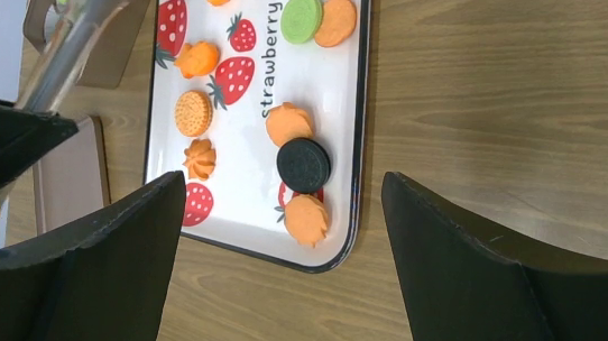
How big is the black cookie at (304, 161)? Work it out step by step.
Physical size: about 4.5 cm
Opposite edges: (304, 138), (304, 193)
Apparent size = 193 - 138 = 55 px
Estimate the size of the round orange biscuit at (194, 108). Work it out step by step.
Physical size: about 4.6 cm
Opposite edges: (194, 91), (194, 136)
Apparent size = 136 - 91 = 45 px
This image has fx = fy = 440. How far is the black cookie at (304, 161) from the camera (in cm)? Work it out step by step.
Depth = focal length * physical size / apparent size = 440 * 4.5 / 55 = 36.0 cm
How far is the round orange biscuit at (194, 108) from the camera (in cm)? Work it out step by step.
Depth = focal length * physical size / apparent size = 440 * 4.6 / 45 = 45.0 cm
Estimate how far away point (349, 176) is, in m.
0.34
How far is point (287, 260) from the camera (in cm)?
36.1
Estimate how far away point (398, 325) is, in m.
0.32
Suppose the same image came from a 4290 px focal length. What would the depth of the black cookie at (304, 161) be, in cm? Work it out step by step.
Depth = focal length * physical size / apparent size = 4290 * 4.5 / 55 = 351.0 cm
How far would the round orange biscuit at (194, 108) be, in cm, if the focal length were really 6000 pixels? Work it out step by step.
Depth = focal length * physical size / apparent size = 6000 * 4.6 / 45 = 613.3 cm
